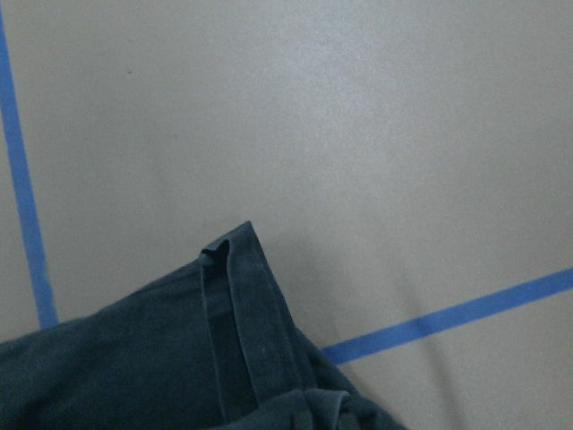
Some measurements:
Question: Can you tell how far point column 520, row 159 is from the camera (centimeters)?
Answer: 22.6

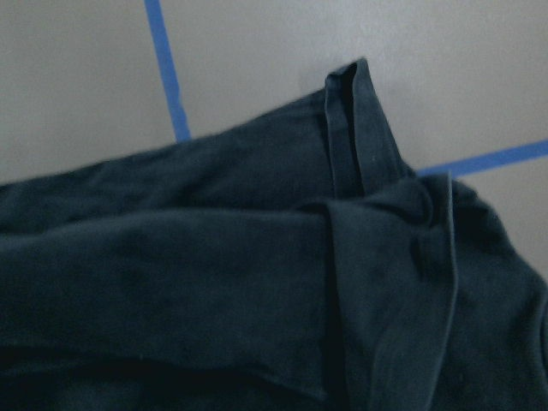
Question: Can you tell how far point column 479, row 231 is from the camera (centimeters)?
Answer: 23.1

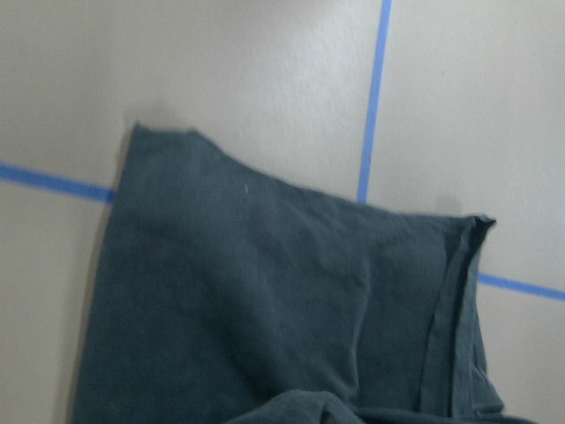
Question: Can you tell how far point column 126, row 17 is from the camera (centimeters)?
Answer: 28.7

